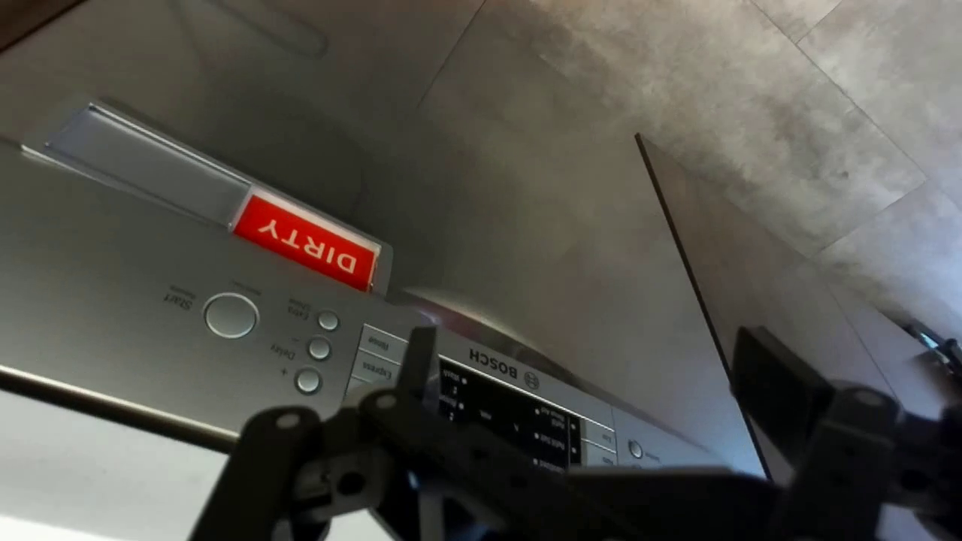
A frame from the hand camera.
Prompt: Ignore everything else; how wide is the large round Start button?
Options: 2.2 cm | 10.8 cm | 4.9 cm
Response: 2.2 cm

Prompt: Please report the distance between the lens and the red DIRTY tag.
Options: 16.8 cm | 9.1 cm | 30.8 cm
Response: 30.8 cm

Prompt: Which is closer to the camera if you compare the display and the large round Start button?
Options: the large round Start button | the display
Response: the large round Start button

